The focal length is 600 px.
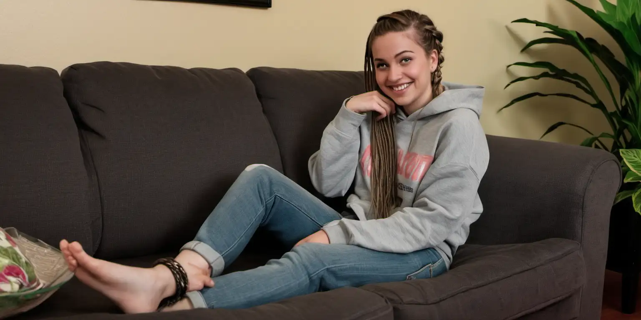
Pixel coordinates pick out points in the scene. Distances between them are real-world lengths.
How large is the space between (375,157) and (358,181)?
0.10 metres

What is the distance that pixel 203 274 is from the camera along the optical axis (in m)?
1.13

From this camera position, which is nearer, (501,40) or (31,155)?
(31,155)

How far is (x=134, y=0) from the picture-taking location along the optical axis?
71.6 inches

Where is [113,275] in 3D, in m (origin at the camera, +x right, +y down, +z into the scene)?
(-0.35, 0.20, 1.02)

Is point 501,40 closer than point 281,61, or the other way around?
point 281,61

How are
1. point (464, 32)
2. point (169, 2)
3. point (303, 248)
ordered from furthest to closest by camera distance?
point (464, 32) → point (169, 2) → point (303, 248)

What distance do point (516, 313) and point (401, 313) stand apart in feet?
1.11

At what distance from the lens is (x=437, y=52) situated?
158 cm

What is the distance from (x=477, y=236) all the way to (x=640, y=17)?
1178 mm

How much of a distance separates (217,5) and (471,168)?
3.44 ft

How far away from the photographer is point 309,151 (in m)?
1.76

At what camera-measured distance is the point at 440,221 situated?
1367mm

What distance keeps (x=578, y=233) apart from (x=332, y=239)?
626 millimetres

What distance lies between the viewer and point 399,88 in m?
1.54

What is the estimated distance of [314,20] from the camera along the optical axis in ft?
7.16

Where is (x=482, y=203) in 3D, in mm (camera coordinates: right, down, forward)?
(451, 121, 1659)

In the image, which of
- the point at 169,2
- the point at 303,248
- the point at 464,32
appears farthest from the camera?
the point at 464,32

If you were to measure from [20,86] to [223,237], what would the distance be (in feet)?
2.04

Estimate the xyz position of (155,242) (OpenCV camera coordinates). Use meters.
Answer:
(-0.41, 0.21, 1.49)

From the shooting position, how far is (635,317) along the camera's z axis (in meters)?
2.06

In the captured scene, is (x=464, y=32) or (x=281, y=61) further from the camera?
(x=464, y=32)

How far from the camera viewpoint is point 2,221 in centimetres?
129
